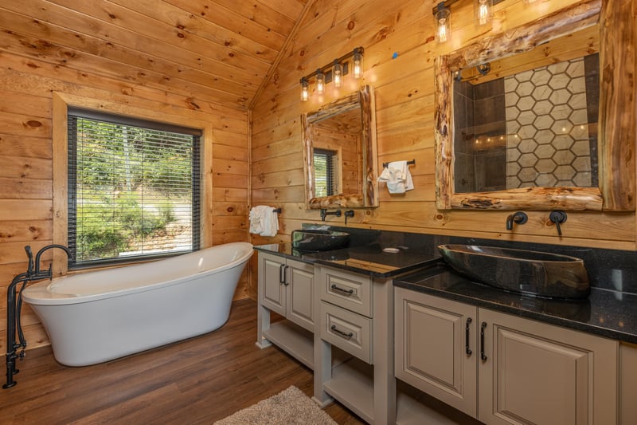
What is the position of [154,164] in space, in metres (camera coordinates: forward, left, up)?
(2.94, 1.70, 0.50)

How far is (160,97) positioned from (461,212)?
296cm

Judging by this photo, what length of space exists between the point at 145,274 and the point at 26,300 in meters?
0.94

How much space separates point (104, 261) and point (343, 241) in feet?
7.42

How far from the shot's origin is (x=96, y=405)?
1637 mm

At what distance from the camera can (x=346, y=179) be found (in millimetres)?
2271

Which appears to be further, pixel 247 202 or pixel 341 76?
pixel 247 202

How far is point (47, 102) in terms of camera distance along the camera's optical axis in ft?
7.59

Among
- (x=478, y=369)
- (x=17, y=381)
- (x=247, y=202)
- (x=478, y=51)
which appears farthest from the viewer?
(x=247, y=202)

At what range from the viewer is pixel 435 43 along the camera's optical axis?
1721 millimetres

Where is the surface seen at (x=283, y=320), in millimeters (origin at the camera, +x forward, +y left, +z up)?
(2732, 343, -1040)

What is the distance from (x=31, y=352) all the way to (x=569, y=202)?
3.69m

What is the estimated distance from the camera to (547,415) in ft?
3.01

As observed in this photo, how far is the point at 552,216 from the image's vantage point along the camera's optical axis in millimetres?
1298

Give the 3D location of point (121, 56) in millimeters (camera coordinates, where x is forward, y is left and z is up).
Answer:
(2473, 1726, 1367)

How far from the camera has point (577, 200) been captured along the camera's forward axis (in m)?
1.22

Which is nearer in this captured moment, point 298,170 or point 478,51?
point 478,51

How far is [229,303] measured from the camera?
264 centimetres

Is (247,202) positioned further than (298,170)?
Yes

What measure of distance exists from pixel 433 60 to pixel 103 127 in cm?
288

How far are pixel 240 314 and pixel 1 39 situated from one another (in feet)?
9.64

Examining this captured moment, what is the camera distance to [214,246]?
10.2 feet

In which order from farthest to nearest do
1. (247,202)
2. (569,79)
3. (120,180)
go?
1. (247,202)
2. (120,180)
3. (569,79)
